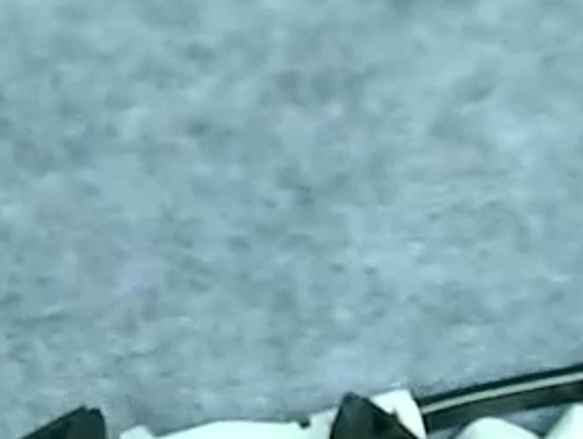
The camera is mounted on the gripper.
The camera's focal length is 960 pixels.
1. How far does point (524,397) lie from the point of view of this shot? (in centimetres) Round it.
15 centimetres
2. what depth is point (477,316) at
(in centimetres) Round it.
15 centimetres
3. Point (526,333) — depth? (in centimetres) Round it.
15 centimetres
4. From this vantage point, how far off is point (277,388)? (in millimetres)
151 millimetres
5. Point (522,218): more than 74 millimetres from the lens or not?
Yes
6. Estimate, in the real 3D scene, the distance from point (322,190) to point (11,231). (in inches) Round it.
2 inches
